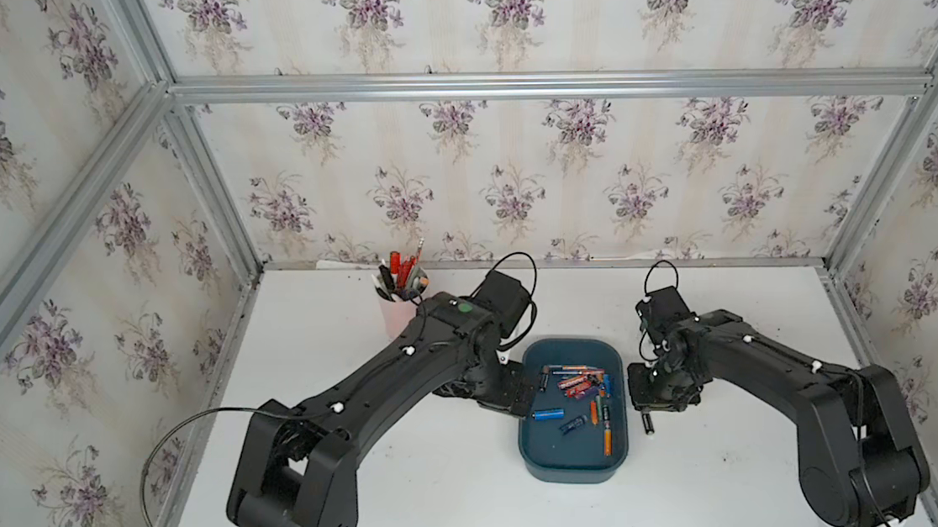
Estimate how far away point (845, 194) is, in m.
1.16
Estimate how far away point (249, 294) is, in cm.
123.6
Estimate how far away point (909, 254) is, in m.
1.07
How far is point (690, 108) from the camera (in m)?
1.03
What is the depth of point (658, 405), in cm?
89.4
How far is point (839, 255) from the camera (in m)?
1.24
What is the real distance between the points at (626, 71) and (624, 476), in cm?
64.0
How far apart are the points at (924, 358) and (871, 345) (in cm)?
13.0
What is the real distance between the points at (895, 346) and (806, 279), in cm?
20.7
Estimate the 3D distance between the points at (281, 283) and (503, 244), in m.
0.45
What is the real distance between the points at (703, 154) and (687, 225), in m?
0.16
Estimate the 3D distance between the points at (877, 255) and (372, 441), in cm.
104.2
